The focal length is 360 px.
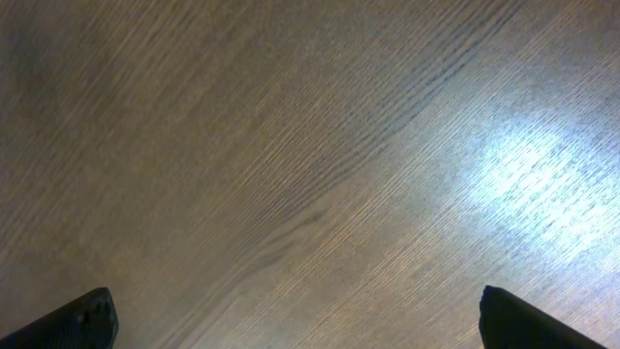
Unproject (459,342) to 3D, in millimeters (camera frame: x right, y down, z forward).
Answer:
(136, 154, 338)

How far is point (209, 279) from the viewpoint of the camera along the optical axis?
308mm

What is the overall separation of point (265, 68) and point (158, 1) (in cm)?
8.7

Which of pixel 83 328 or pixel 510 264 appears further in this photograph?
pixel 510 264

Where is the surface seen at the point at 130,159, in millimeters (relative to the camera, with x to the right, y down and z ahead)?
(-141, -12, 276)

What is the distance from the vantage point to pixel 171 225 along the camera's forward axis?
0.960ft

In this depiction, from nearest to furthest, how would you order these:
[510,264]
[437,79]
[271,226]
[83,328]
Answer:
[83,328], [437,79], [271,226], [510,264]

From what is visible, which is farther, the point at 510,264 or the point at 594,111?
the point at 510,264

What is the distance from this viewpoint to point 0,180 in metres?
0.275

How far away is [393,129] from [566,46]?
0.444 ft

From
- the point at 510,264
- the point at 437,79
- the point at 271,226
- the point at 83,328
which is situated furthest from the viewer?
the point at 510,264

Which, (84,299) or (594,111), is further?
(594,111)

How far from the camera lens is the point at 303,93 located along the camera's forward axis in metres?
0.270

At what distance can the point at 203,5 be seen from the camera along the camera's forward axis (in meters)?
0.249

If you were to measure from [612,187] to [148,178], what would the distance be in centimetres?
37.1

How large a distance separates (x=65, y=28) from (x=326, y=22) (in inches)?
7.32

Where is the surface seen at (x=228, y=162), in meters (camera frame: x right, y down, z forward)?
(-0.064, -0.009, 0.281)

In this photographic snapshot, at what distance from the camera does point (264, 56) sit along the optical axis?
26.1cm

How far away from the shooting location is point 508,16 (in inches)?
10.34

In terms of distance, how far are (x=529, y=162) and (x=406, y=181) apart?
9.7 centimetres

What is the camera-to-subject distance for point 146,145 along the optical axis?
0.274 m

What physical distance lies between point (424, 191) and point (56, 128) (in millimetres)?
292

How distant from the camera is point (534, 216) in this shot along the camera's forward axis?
30.6 cm
